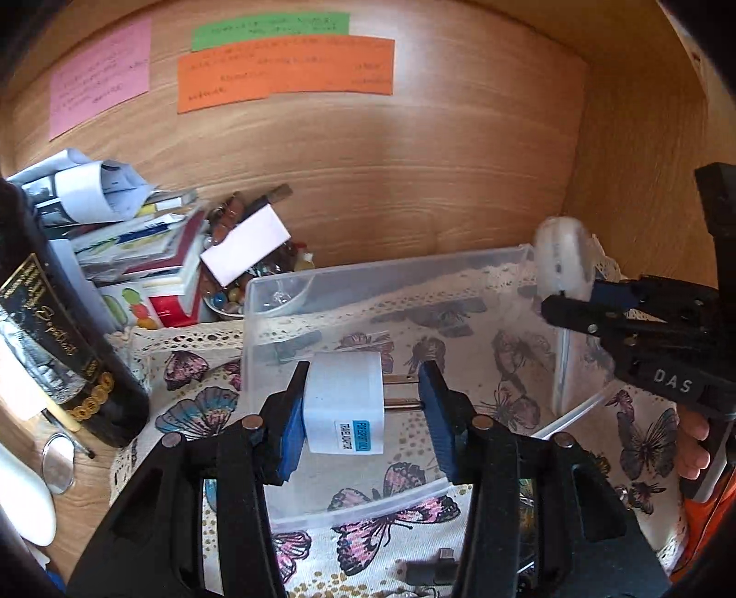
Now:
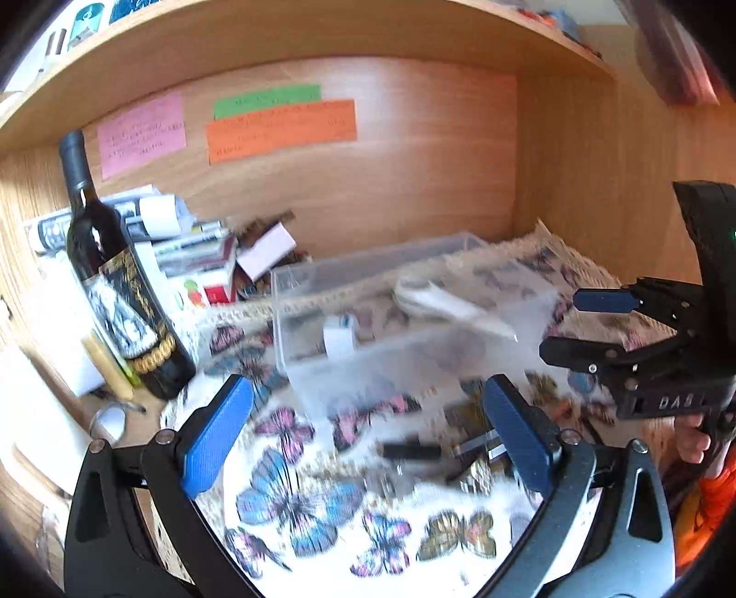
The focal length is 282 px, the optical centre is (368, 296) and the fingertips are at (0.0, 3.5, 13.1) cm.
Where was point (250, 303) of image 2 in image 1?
[216, 325]
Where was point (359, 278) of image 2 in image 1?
[374, 292]
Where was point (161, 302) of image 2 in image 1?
[93, 321]
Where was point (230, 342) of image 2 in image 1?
[190, 377]
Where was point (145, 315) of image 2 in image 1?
[64, 356]
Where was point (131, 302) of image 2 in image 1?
[43, 339]
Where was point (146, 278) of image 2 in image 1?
[65, 294]
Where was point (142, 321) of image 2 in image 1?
[62, 365]
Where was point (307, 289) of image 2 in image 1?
[298, 307]
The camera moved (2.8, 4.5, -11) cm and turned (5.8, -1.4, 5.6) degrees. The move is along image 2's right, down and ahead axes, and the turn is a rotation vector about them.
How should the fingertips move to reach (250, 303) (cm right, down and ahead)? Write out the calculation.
In image 1: (216, 325)
Lens distortion: significant, but it mostly cancels in the depth
With the camera's turn undone = (216, 325) rotated by (-5.8, 1.4, -5.6) degrees = (227, 368)
Shift in y = 368 - 303 = 65 px
Pixels from centre = 368 - 296 = 72 px
Depth = (focal length * move down - pixels from centre * move ahead) / shift = (282 * 4.5 - 72 * (-11)) / 65 = (1269 - (-792)) / 65 = 2061 / 65 = 31.7 cm
Right of the camera ≈ -14.2 cm
Down from the camera ≈ 0.8 cm
Offset = (right, down, depth) - fingertips = (-14.2, 0.8, 31.7) - (0.0, 3.5, 13.1) = (-14.2, -2.7, 18.6) cm
Between the fingers? no
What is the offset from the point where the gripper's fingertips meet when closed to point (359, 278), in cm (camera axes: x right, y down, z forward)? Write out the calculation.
In image 1: (374, 292)
Lens distortion: small
With the camera's turn undone = (374, 292) rotated by (-5.8, 1.4, -5.6) degrees = (382, 320)
Shift in y = 320 - 278 = 42 px
Pixels from centre = 320 - 296 = 24 px
Depth = (focal length * move down - pixels from centre * move ahead) / shift = (282 * 4.5 - 24 * (-11)) / 42 = (1269 - (-264)) / 42 = 1533 / 42 = 36.5 cm
Right of the camera = (x - centre x) * depth / focal length = (359 - 368) * 36.5 / 282 = -1.2 cm
Down from the camera = (y - centre y) * depth / focal length = (278 - 296) * 36.5 / 282 = -2.3 cm
Offset = (right, down, depth) - fingertips = (-1.2, -2.3, 36.5) - (0.0, 3.5, 13.1) = (-1.2, -5.8, 23.4) cm
Between the fingers? no
